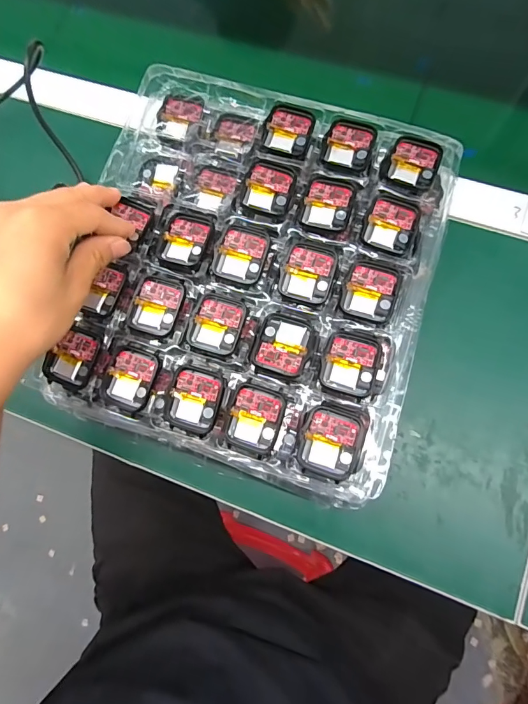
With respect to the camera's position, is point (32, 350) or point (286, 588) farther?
point (286, 588)

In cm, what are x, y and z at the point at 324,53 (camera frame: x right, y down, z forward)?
(15.1, -74.8, 100.9)

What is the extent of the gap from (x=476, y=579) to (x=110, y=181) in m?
0.415

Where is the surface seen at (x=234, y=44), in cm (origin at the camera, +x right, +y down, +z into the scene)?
(-7.8, -80.4, 105.5)

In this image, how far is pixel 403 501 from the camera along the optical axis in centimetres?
31.5

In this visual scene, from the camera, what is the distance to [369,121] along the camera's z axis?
1.037ft

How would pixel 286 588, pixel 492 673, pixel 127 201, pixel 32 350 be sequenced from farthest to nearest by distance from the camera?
pixel 492 673
pixel 286 588
pixel 127 201
pixel 32 350

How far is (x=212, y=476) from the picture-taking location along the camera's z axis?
1.063 ft

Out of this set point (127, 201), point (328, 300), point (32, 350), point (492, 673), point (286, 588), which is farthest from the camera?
point (492, 673)

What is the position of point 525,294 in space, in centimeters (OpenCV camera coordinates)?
(21.9, -4.8, 33.6)

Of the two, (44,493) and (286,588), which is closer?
(286,588)

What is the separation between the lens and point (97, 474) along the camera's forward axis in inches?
22.06

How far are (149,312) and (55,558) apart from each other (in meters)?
0.979

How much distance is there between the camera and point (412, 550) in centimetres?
30.6

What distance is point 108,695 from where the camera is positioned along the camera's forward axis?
31.0 cm

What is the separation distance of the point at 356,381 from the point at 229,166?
198 mm

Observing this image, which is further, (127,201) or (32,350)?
(127,201)

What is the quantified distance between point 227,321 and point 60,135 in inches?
12.22

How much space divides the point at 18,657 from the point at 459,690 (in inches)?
40.55

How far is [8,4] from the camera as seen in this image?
1.092 metres

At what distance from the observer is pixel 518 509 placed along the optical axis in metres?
0.307

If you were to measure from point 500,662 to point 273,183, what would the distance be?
1179 mm

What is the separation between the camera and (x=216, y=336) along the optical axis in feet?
0.959
